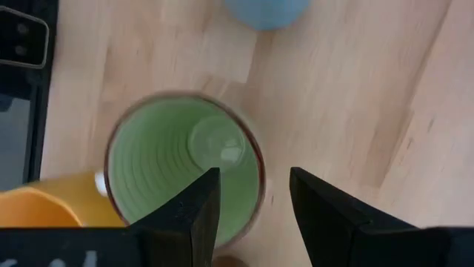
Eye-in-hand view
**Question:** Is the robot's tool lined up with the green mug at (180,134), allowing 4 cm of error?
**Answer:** No.

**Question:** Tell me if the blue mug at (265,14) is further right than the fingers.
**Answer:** Yes.

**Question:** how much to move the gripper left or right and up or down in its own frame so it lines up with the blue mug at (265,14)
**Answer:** It's 0.6 in to the right and 3.2 in up in the gripper's frame.

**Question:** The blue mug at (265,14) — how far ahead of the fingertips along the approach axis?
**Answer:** The blue mug at (265,14) is 5.2 in ahead.

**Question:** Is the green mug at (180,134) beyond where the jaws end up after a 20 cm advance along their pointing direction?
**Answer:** No.

